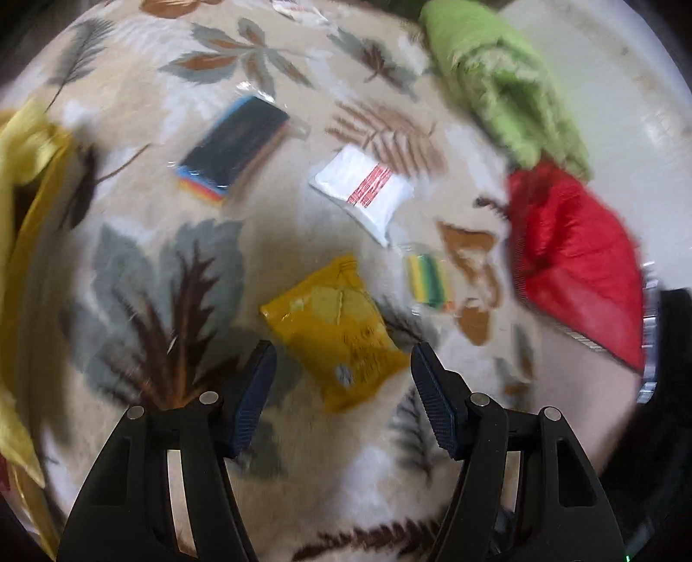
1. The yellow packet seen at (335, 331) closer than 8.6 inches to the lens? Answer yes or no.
yes
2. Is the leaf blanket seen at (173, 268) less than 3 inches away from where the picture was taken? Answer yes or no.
no
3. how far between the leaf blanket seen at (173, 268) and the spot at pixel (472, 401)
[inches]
I get 5.8 inches.
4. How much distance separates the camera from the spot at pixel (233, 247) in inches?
Looks like 5.5 inches.
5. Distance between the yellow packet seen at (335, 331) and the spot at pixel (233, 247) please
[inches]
~2.9 inches
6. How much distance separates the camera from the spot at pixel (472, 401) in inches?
2.8 inches, roughly.
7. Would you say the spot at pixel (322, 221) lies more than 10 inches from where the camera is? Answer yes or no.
no
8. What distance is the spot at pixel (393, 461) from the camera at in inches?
6.3 inches, roughly.
